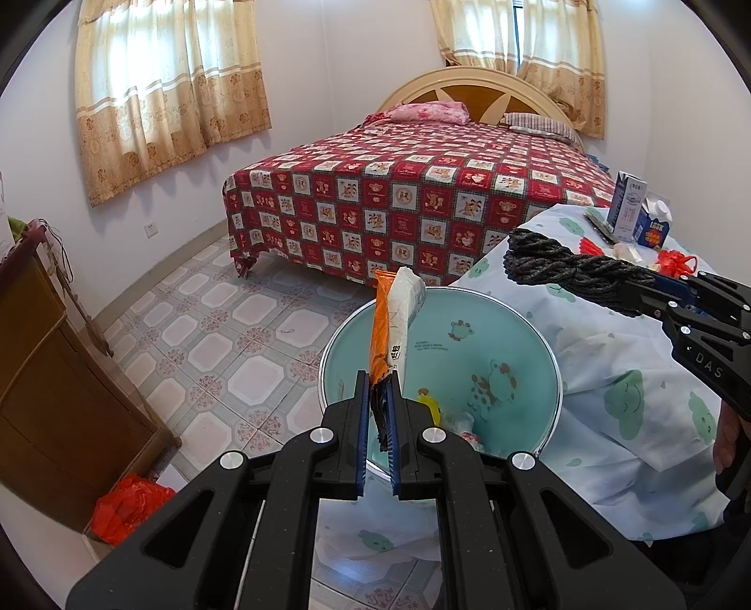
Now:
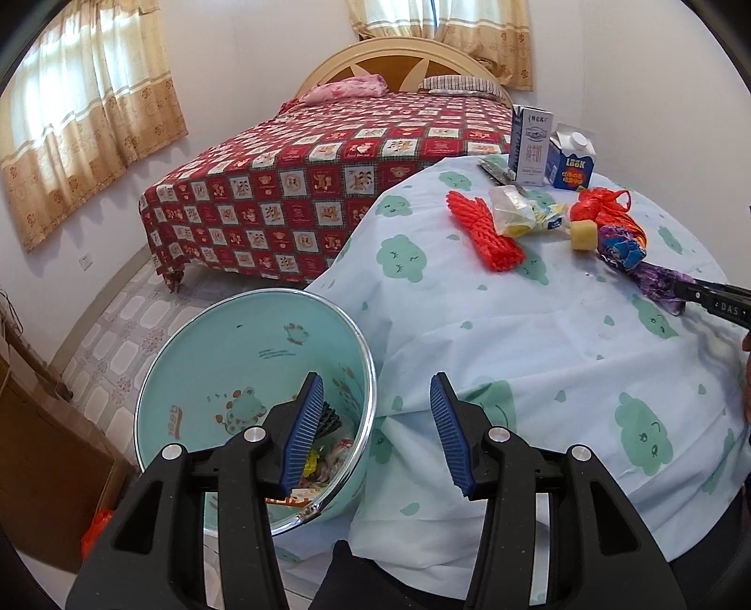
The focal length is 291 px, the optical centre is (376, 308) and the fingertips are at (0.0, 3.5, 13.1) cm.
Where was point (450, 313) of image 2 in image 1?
[599, 326]
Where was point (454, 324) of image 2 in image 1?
[603, 333]
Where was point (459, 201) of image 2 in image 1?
[591, 247]
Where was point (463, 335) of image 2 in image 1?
[610, 341]
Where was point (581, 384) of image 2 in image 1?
[672, 380]
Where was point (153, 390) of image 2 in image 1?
[335, 362]
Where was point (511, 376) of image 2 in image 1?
[640, 368]
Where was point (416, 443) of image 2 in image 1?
[574, 416]
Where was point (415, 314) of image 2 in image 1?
[578, 324]
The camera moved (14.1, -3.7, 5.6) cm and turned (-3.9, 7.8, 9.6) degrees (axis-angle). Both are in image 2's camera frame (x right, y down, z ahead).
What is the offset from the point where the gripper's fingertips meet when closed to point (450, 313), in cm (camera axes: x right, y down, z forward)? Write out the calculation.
Same point in image 1: (599, 326)
Lens distortion: too large to triangulate
Depth ≈ 20.6 cm
Right of the camera ≈ 5.4 cm
Down from the camera ≈ 0.3 cm
Offset = (right, down, depth) - fingertips = (5.4, 0.3, 20.6) - (0.0, 3.5, 13.1) = (5.4, -3.2, 7.5) cm
Is that point where the fingertips would close? no
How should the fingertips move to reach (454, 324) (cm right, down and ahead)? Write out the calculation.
Same point in image 1: (603, 333)
Lens distortion: too large to triangulate
Depth ≈ 19.6 cm
Right of the camera = (x - centre x) × depth / focal length = (454 - 376) × 19.6 / 291 = 5.3 cm
Down from the camera = (y - centre y) × depth / focal length = (324 - 308) × 19.6 / 291 = 1.1 cm
Offset = (right, down, depth) - fingertips = (5.3, 1.1, 19.6) - (0.0, 3.5, 13.1) = (5.3, -2.4, 6.5) cm
Is that point where the fingertips would close? no
